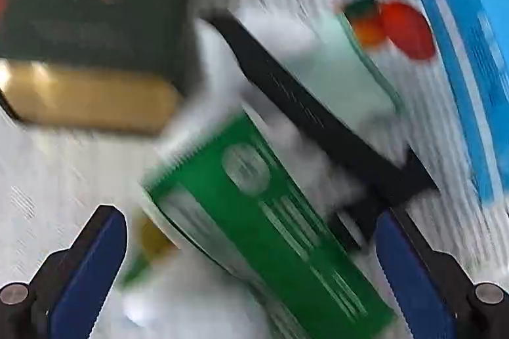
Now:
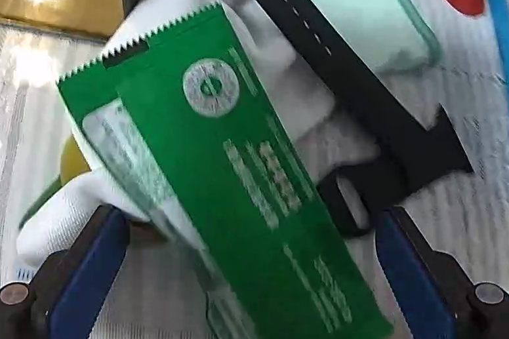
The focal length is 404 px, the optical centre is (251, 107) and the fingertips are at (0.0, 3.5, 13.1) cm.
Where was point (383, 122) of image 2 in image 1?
[366, 169]
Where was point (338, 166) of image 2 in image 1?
[339, 207]
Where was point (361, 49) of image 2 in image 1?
[344, 116]
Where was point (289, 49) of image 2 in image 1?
[293, 128]
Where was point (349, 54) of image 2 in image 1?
[337, 124]
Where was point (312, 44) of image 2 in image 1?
[310, 122]
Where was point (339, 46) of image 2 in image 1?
[329, 120]
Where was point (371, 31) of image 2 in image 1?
[349, 98]
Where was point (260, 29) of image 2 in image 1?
[270, 117]
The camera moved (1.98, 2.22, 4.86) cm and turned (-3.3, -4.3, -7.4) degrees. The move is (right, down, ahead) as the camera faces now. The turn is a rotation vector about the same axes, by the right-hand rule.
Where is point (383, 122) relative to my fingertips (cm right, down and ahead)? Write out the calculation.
In image 1: (366, 169)
Lens distortion: too large to triangulate
Estimated depth ≈ 14.4 cm
Right of the camera ≈ 4.9 cm
Down from the camera ≈ 0.6 cm
From the fingertips = (right, down, depth) - fingertips = (4.9, 0.6, 14.4) - (0.0, 3.5, 13.1) = (4.9, -2.9, 1.3) cm
Between the fingers? no
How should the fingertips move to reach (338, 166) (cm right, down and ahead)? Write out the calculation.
In image 1: (339, 207)
Lens distortion: too large to triangulate
Estimated depth ≈ 14.2 cm
Right of the camera = (x - centre x) × depth / focal length = (338 - 251) × 14.2 / 404 = 3.1 cm
Down from the camera = (y - centre y) × depth / focal length = (166 - 107) × 14.2 / 404 = 2.1 cm
From the fingertips = (right, down, depth) - fingertips = (3.1, 2.1, 14.2) - (0.0, 3.5, 13.1) = (3.1, -1.4, 1.1) cm
Between the fingers? maybe
